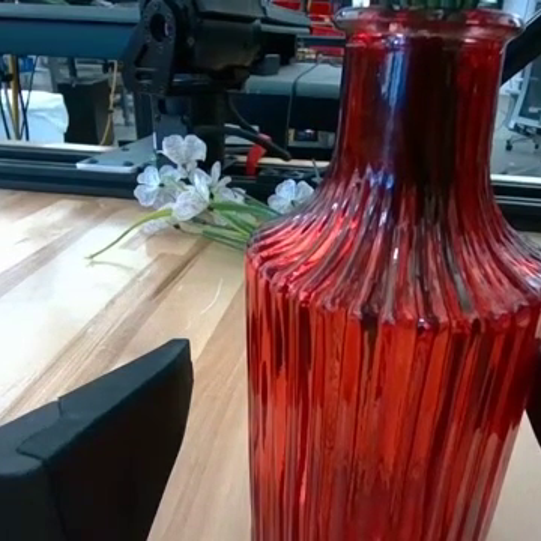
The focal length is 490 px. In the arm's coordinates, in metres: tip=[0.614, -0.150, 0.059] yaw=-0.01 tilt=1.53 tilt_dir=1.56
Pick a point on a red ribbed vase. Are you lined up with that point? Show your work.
Red ribbed vase: at (400, 301)
Going straight down, the gripper lands: below the picture
Gap right in the picture ≈ 0.000 m
Gap up in the picture ≈ -0.029 m (measured parallel to the ground, though from here the point appears above the landing spot)
Picture right, in the arm's axes = (cos(yaw), sin(yaw)) = (cos(-0.01), sin(-0.01)) = (1.000, -0.010)
Picture up, in the arm's axes = (-sin(yaw), cos(yaw)) = (0.010, 1.000)
Move = gap right × picture right + gap up × picture up = 0.000 × (1.000, -0.010) + (-0.029) × (0.010, 1.000) = (0.000, -0.029) m
Target = tip + move = (0.614, -0.150) + (0.000, -0.029) = (0.614, -0.179) m
Distance to move = √(0.000² + (-0.029)²) = 0.029 m
Lined up (within 0.02 m)? 0.029 ≥ 0.02, so no
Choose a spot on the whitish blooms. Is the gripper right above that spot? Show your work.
Whitish blooms: at (190, 202)
Going straight down, the gripper lands: below the picture
Gap right in the picture ≈ -0.083 m
Gap up in the picture ≈ 0.184 m
Picture right, in the arm's axes = (cos(yaw), sin(yaw)) = (cos(-0.01), sin(-0.01)) = (1.000, -0.010)
Picture up, in the arm's axes = (-sin(yaw), cos(yaw)) = (0.010, 1.000)
Move = gap right × picture right + gap up × picture up = -0.083 × (1.000, -0.010) + 0.184 × (0.010, 1.000) = (-0.081, 0.185) m
Target = tip + move = (0.614, -0.150) + (-0.081, 0.185) = (0.533, 0.035) m
Distance to move = √((-0.081)² + 0.185²) = 0.202 m
Lined up (within 0.02 m)? 0.202 ≥ 0.02, so no
